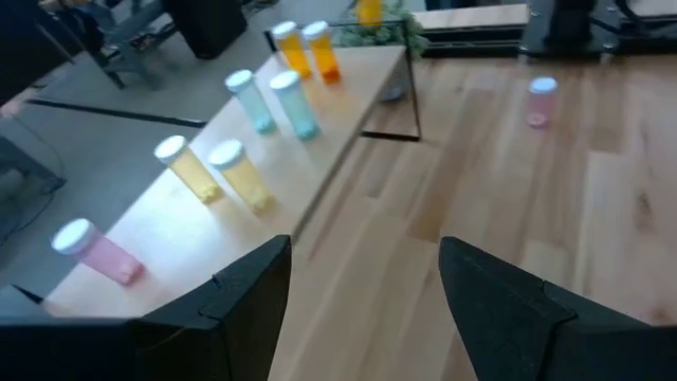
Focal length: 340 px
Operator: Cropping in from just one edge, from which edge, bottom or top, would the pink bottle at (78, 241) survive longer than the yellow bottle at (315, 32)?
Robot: top
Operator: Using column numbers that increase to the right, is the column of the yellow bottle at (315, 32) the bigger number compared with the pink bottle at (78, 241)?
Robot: yes
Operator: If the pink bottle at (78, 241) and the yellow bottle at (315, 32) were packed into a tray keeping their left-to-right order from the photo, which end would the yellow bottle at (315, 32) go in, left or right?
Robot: right
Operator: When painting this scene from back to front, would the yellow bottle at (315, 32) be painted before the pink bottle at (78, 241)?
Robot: yes
